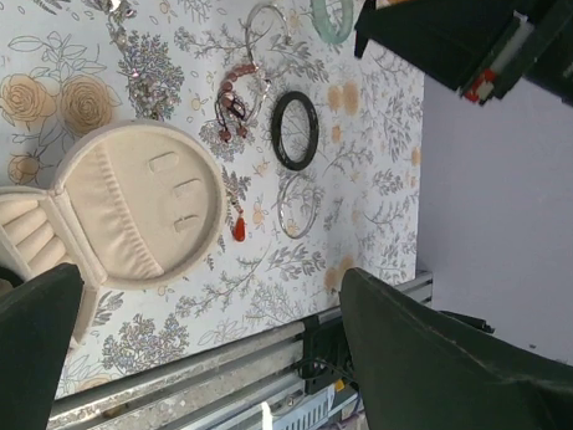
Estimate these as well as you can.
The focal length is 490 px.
Prompt: Measure the gap from the fingertips to the cream round jewelry box seen at x=132, y=209. Answer in centimetres.
Response: 14 centimeters.

